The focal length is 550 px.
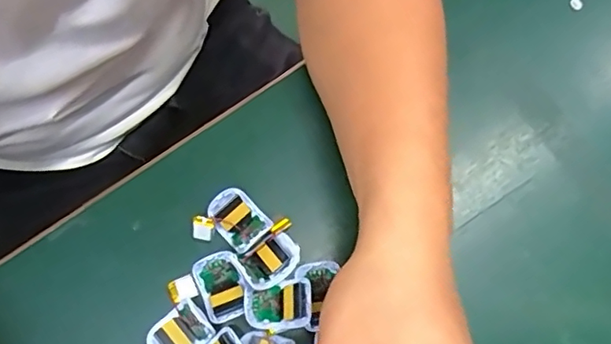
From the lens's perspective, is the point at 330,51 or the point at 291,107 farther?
the point at 291,107

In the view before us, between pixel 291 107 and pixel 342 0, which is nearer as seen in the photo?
pixel 342 0

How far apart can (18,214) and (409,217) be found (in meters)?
0.414

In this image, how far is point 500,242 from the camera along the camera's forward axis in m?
0.382

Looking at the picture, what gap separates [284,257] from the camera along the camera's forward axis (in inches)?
13.89

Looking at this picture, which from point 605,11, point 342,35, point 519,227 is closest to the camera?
point 342,35

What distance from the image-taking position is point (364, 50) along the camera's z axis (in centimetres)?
32.0

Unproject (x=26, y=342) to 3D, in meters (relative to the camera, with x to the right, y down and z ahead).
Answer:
(-0.178, 0.108, 0.342)

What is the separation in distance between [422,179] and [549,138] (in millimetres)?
170

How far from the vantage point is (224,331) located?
1.119 ft

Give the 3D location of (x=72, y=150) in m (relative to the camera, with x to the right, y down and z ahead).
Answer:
(-0.202, -0.018, 0.469)

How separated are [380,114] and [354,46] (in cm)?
5.6

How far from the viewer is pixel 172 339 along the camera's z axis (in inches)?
13.62

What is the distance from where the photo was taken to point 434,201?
282 mm

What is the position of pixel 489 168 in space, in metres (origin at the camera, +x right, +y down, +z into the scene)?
(0.128, -0.002, 0.388)

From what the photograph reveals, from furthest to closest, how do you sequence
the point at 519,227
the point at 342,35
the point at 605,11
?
the point at 605,11 → the point at 519,227 → the point at 342,35

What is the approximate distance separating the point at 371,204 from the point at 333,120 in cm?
8.9

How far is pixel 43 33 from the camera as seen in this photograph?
31.3 centimetres

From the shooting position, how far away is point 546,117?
16.03 inches

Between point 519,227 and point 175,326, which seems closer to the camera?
point 175,326

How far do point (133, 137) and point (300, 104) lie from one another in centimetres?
18.2

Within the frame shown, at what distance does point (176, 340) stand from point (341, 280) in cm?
13.9

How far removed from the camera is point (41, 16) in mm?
299
